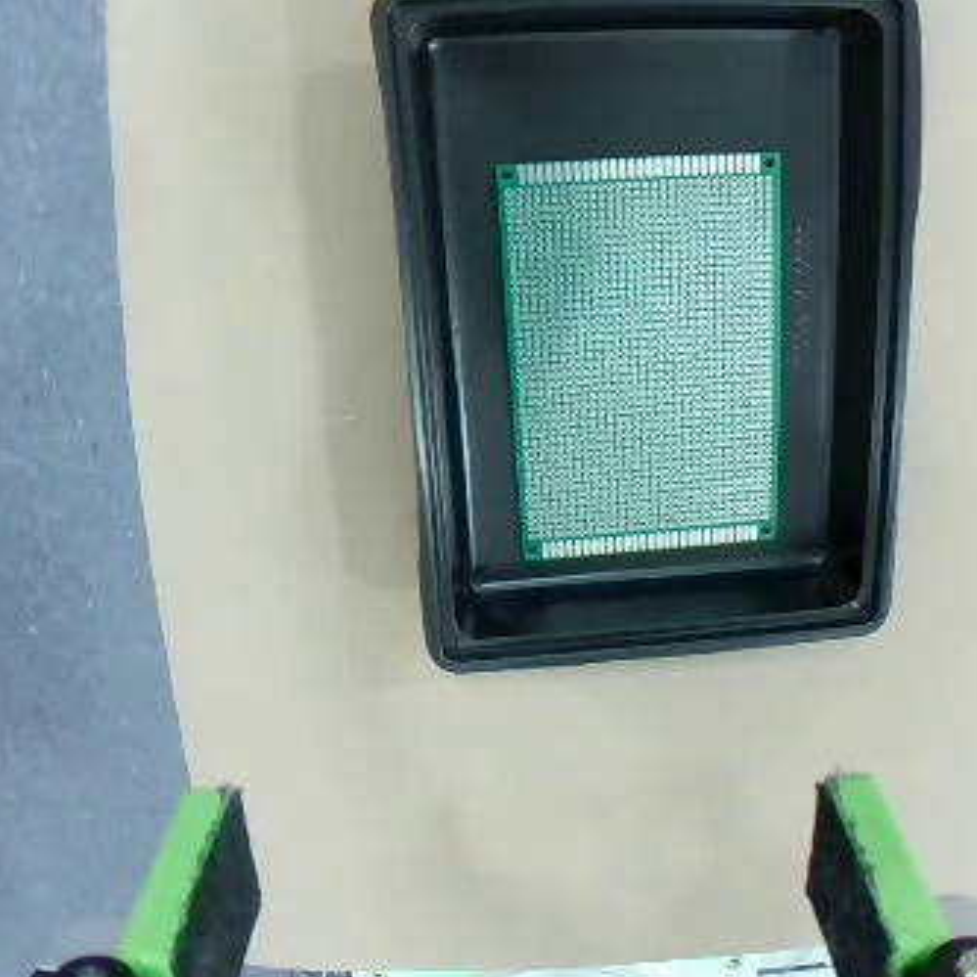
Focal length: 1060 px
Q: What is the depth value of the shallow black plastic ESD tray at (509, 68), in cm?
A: 26.7 centimeters
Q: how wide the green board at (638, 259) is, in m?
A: 0.078 meters
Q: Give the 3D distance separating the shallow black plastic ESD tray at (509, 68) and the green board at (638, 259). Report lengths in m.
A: 0.064 meters
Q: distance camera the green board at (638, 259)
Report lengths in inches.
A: 11.4 inches
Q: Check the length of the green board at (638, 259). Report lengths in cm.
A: 11.8 centimeters
